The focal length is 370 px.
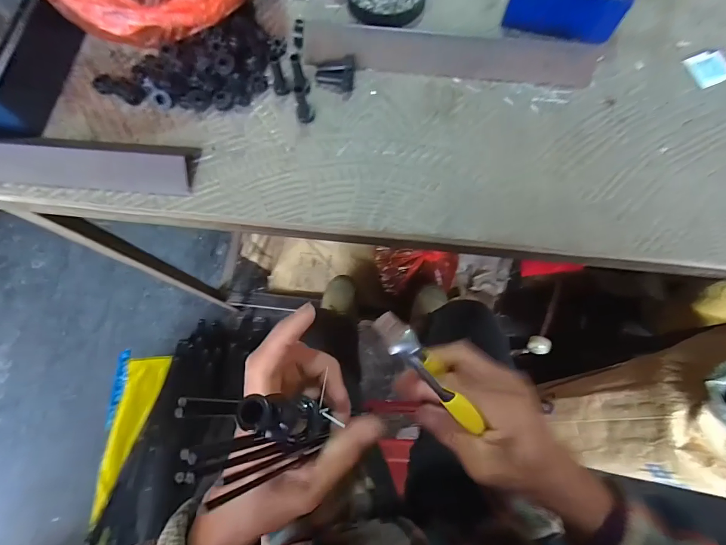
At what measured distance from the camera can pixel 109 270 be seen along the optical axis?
1173mm

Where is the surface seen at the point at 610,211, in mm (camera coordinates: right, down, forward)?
(217, -54, 320)

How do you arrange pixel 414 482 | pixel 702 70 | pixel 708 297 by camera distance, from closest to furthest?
pixel 702 70
pixel 414 482
pixel 708 297

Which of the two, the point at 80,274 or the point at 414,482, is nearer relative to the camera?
the point at 414,482

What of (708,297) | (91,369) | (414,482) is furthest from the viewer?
(91,369)

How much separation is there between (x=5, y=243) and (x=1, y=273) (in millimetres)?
102

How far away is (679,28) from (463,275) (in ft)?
2.521

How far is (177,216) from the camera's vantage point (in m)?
0.336

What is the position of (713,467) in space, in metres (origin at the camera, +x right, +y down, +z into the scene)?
(0.437, 0.243, 0.457)

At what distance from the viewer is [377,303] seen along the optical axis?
1.009 meters

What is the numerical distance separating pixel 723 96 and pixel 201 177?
20.42 inches

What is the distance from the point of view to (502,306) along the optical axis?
3.442 feet

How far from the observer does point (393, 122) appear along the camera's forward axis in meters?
0.354

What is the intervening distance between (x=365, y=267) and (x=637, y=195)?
713mm

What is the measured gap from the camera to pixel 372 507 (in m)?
0.403

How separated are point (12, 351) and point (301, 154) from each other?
1.377m

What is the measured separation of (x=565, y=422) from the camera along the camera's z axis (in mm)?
686

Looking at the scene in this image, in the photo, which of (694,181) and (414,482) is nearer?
(694,181)

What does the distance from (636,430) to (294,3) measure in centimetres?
73.2

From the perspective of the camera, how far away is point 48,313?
1.183 m

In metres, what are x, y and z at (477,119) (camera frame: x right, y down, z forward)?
(0.111, -0.148, 0.356)

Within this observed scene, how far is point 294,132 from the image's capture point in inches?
13.86

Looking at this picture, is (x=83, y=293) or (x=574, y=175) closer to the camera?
(x=574, y=175)
